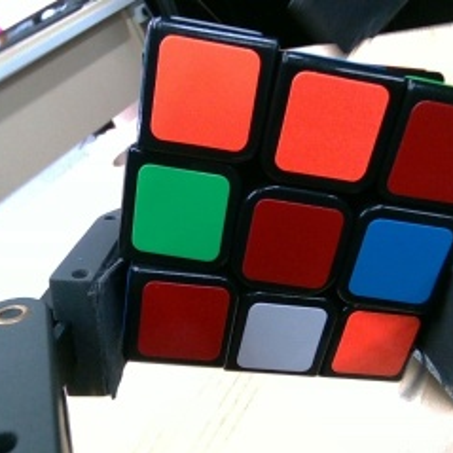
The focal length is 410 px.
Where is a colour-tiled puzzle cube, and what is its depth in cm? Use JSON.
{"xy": [311, 160], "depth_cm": 7.2}
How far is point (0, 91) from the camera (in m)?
1.456
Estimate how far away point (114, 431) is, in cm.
20.9
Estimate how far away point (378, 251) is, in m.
0.077
